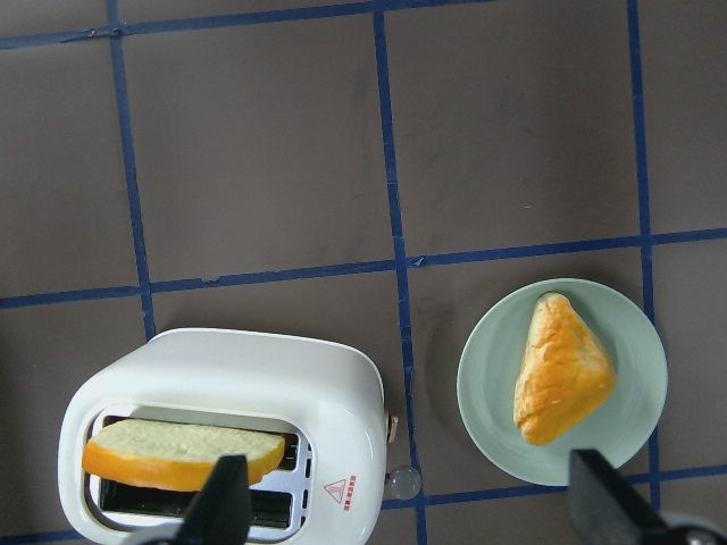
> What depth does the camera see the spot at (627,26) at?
Approx. 49.0 cm.
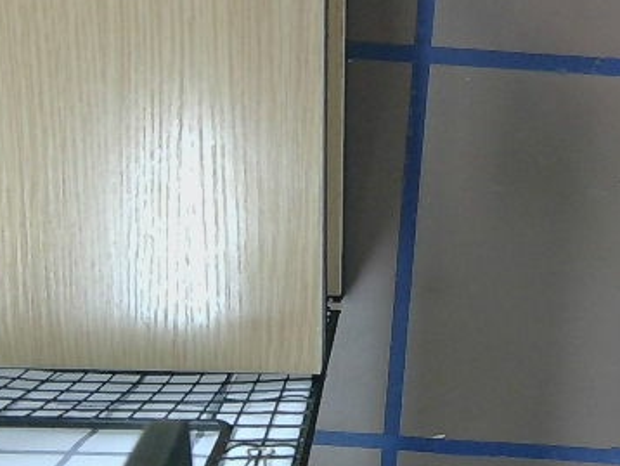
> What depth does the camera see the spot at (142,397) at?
Approx. 40.1 cm.
